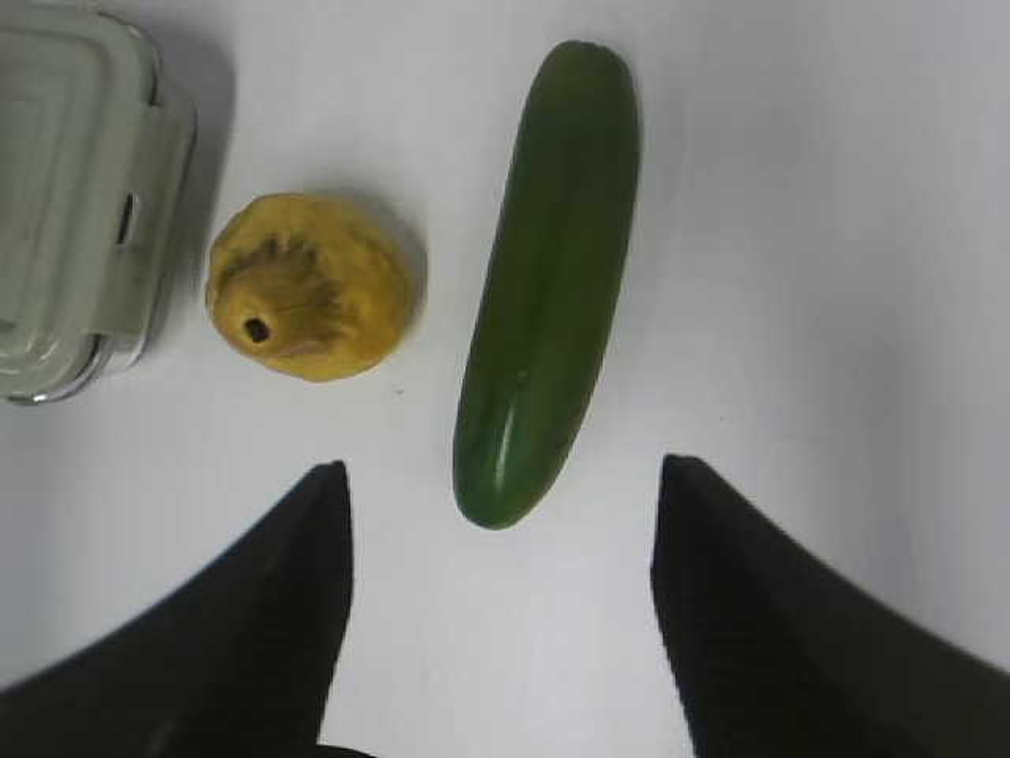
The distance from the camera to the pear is 251 millimeters.
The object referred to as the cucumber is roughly 173 millimeters long.
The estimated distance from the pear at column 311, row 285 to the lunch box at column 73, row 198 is 98 millimeters.
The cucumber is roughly 47 millimeters across.
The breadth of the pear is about 72 millimeters.
